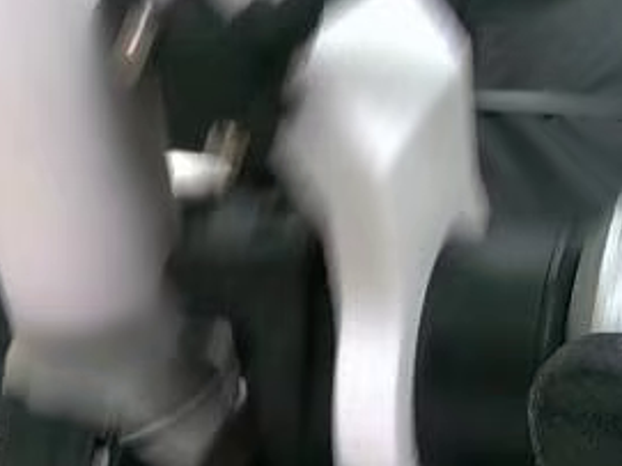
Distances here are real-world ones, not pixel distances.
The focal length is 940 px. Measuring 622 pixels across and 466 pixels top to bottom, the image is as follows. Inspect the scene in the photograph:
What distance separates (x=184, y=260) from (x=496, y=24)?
317 millimetres

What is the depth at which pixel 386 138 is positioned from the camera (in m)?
0.139

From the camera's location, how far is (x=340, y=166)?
5.47 inches

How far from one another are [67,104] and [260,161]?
0.103ft

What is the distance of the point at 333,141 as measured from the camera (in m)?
0.138

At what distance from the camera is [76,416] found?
165mm

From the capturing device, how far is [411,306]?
0.482 feet

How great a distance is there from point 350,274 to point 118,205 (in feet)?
0.126

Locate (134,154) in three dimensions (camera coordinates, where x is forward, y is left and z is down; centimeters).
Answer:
(14.7, 2.8, -1.2)

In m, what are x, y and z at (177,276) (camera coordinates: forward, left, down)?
(0.160, 0.023, 0.007)

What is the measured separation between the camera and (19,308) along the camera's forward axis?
15.6 centimetres

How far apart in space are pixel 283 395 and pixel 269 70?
64mm

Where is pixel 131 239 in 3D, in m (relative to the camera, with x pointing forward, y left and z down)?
(0.152, 0.029, 0.001)

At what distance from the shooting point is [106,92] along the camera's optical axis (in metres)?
0.140

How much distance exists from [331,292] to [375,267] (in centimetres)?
1.6

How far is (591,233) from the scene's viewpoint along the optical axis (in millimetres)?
155

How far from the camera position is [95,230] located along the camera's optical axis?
0.486 ft
